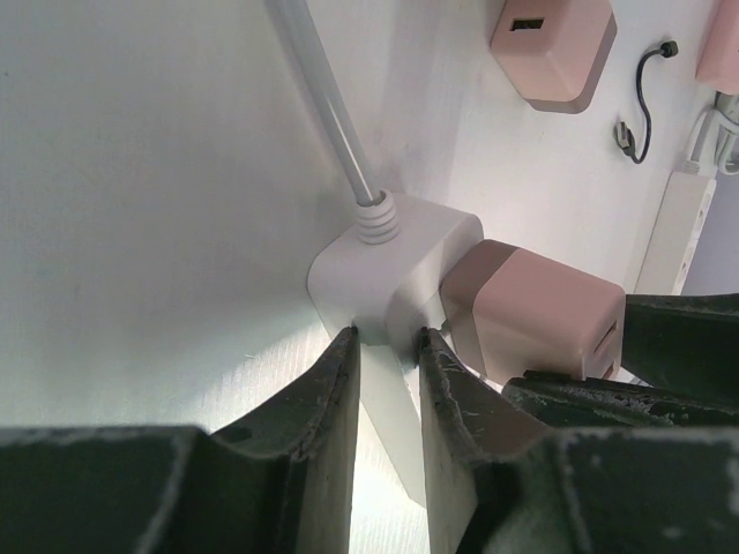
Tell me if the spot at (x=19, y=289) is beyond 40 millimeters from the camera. yep
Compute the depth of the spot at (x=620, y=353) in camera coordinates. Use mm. 139 millimeters
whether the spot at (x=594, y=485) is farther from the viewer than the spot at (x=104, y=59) nope
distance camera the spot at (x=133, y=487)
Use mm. 32 millimeters
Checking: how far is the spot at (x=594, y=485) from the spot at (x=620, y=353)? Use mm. 123 millimeters
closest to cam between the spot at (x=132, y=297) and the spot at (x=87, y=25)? the spot at (x=87, y=25)
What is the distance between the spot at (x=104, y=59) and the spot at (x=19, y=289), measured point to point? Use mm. 46 millimeters
